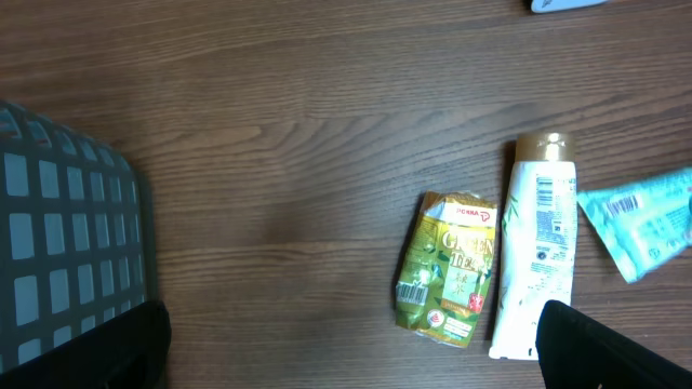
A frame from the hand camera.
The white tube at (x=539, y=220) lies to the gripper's right.
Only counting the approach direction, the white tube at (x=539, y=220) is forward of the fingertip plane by 19.4cm.
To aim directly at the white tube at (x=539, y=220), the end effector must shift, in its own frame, down.
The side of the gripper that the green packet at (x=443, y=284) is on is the right.
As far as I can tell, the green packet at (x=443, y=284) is 31.0cm from the camera.
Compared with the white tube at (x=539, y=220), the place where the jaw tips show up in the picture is lower.
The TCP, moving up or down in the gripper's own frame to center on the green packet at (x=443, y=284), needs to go 13.5cm down.
